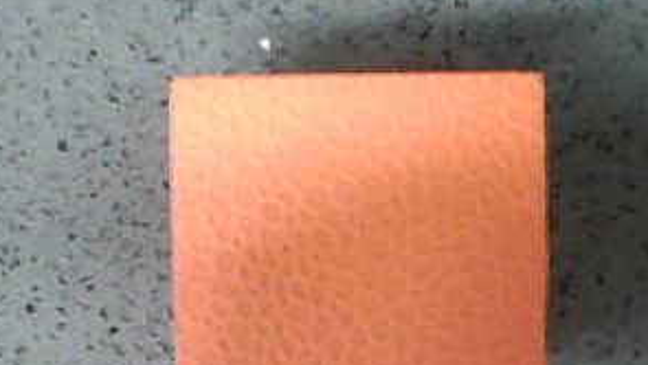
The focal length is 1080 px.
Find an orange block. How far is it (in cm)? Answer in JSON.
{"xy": [361, 231], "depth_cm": 17.2}
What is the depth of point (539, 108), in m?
0.173
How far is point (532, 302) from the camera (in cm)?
17.1
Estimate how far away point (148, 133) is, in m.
0.237
